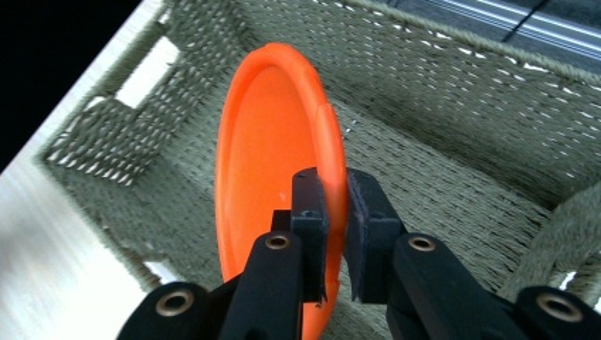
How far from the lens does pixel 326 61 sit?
33.6 cm

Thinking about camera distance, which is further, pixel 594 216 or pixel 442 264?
pixel 594 216

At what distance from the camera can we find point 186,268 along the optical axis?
10.83 inches

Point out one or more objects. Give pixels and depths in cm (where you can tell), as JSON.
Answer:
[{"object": "basket", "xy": [454, 106], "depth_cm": 26.4}, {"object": "orange plate", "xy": [272, 142]}]

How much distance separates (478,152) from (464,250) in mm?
90

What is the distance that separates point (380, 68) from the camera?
28.2 centimetres

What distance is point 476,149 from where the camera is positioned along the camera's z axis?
282 mm

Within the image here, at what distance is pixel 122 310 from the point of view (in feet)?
1.123

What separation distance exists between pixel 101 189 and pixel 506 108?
1.205 ft

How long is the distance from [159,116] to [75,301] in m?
0.243

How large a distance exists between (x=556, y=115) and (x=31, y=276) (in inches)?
22.85

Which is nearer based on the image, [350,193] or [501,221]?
[350,193]

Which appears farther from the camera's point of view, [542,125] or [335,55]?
[335,55]

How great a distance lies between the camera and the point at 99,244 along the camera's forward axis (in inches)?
14.97

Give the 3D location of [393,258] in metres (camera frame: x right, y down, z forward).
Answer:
(0.021, 0.020, 0.069)

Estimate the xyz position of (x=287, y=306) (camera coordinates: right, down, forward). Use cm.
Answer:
(-0.2, 2.3, 5.2)

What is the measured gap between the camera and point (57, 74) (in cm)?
55.6

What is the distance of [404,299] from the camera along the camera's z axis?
65 mm
